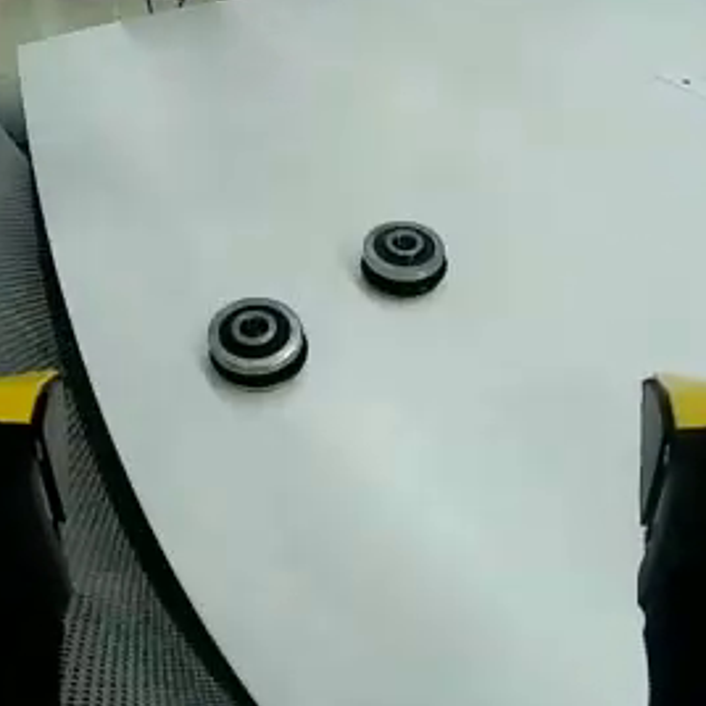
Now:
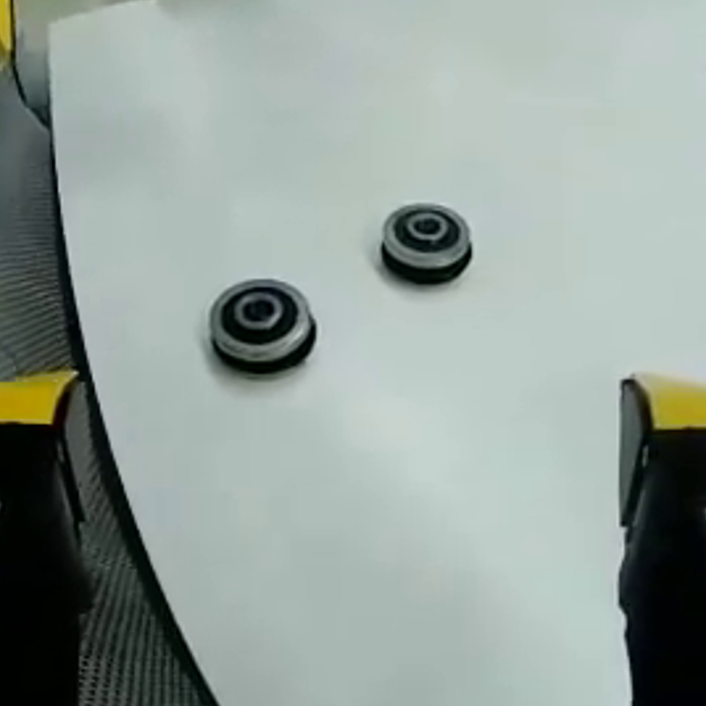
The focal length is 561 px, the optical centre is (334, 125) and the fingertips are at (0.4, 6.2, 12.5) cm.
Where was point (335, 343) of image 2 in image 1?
[325, 356]
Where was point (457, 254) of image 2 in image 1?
[433, 267]
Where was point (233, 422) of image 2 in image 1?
[235, 433]
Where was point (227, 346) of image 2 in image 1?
[225, 361]
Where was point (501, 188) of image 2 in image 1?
[472, 203]
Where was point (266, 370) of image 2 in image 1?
[262, 383]
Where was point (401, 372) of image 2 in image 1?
[389, 380]
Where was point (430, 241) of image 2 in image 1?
[408, 256]
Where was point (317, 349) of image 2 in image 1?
[309, 362]
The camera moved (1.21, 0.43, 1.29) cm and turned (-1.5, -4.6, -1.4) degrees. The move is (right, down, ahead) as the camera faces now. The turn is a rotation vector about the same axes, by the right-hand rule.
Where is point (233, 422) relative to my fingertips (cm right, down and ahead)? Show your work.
In image 1: (235, 433)
Lens distortion: large, but it has little effect on this depth
With the camera's turn undone = (235, 433) rotated by (1.5, 4.6, 1.4) degrees = (275, 409)
Disparity in x = 275 − 233 = 42 px
Pixels from centre = 275 − 334 = -59 px
Depth = (focal length × move right − pixels from centre × move ahead) ÷ disparity = (561 × 1.21 − (-59) × 1.29) ÷ 42 = (678.81 − (-76.11)) ÷ 42 = 754.92 ÷ 42 = 18.0 cm
Right of the camera ≈ -3.7 cm
Down from the camera ≈ 10.8 cm
Offset = (right, down, depth) − fingertips = (-3.7, 10.8, 18.0) − (0.4, 6.2, 12.5) = (-4.1, 4.6, 5.5) cm
Would closing now pinch that exact spot? no
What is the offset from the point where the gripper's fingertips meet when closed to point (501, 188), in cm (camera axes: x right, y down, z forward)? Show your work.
In image 1: (472, 203)
Lens distortion: too large to triangulate
Depth by eye ≈ 31.6 cm
Right of the camera ≈ 9.8 cm
Down from the camera ≈ 3.7 cm
Offset = (right, down, depth) − fingertips = (9.8, 3.7, 31.6) − (0.4, 6.2, 12.5) = (9.4, -2.5, 19.1) cm
Would closing now pinch that exact spot? no
